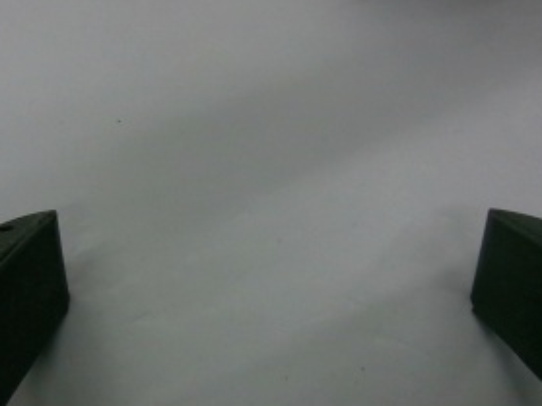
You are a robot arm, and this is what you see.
### Please report how much more distance separates the camera from the point at (443,230) than from the point at (193,373). Give it in millimetres. Leave out the unit.
20

### Is the point at (471,296) less than 200 millimeters from the camera?
yes

### Is the point at (243,0) farther from the camera than the point at (0,146)?
yes

### How far does the point at (471,296) sit from the point at (455,121)? Give it in millimetres. Leave out the unit.
51

### So how far away from us is the point at (455,121) in this picture? Give it in millimetres. Leave out the unit.
124

### What's the distance from my viewpoint to the point at (438,399)? Give it in millimetres. Leave out the unit.
90

### distance the point at (243,0) and the point at (193,373)
Give it in millimetres. Leave out the unit.
117

